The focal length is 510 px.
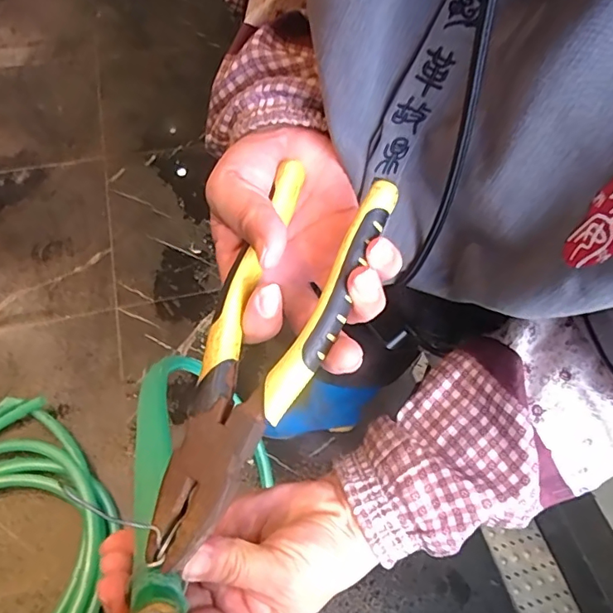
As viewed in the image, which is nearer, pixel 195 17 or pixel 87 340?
pixel 87 340

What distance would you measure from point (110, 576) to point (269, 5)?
1.026 ft

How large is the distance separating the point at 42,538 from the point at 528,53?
1.142 metres

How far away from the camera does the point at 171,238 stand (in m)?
1.492

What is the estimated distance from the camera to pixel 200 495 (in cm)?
21.6

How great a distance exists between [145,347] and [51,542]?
1.492 ft

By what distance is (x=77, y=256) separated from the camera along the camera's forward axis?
1407mm

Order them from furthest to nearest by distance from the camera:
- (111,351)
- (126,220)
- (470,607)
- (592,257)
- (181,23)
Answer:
(181,23), (126,220), (111,351), (470,607), (592,257)

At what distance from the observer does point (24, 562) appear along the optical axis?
3.182 ft

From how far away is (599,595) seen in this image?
37.32 inches

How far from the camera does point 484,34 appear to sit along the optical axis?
0.186 meters

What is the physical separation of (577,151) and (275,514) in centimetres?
22.4

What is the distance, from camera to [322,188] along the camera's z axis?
0.865 feet

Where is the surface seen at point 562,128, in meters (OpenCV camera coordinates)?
(0.096, -0.066, 0.191)

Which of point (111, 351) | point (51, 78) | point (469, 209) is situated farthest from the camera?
point (51, 78)

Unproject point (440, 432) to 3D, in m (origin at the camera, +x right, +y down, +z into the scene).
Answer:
(0.074, 0.070, 0.284)

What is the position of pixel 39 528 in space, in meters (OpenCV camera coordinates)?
(-0.523, 0.436, 1.006)

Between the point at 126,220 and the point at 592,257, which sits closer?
the point at 592,257

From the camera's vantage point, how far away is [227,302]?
0.785 ft

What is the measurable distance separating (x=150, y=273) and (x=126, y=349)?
0.245 metres

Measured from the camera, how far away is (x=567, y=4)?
166mm

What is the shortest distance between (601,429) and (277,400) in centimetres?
17.1
